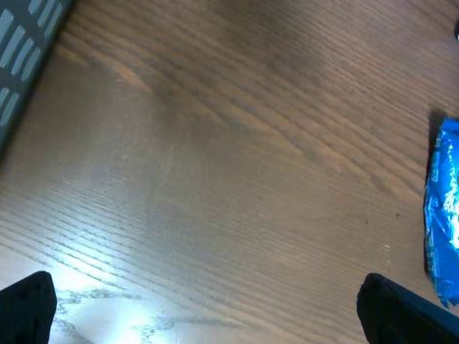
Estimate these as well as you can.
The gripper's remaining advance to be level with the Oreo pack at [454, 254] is 200 mm.
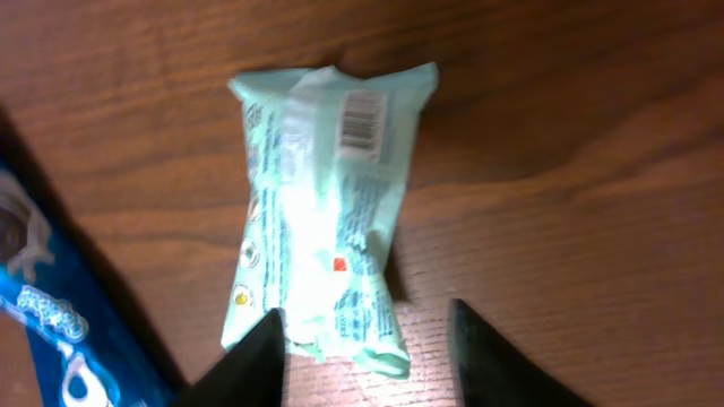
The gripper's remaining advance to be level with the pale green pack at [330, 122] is 63 mm.
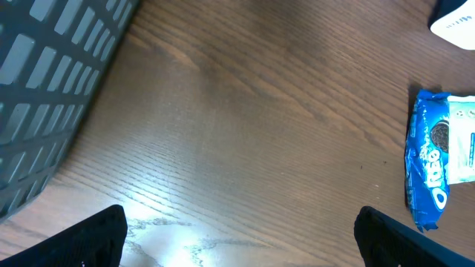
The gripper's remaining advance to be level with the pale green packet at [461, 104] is 257 mm.
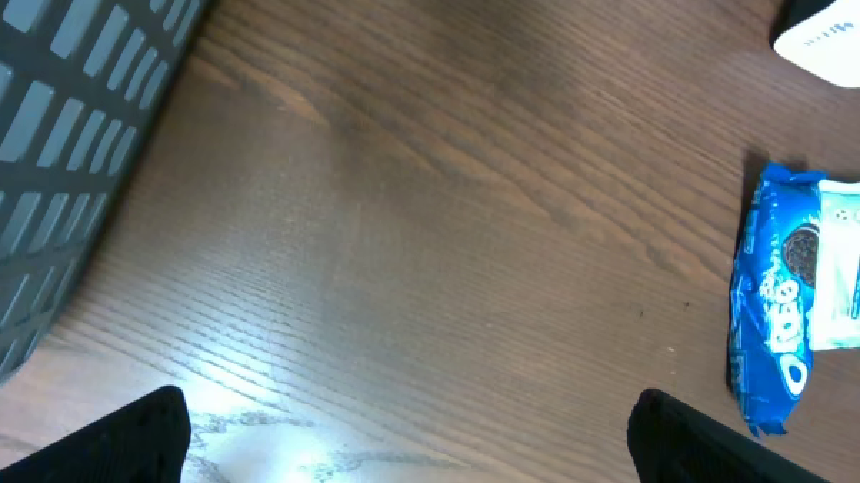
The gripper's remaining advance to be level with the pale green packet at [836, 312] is 218 mm.
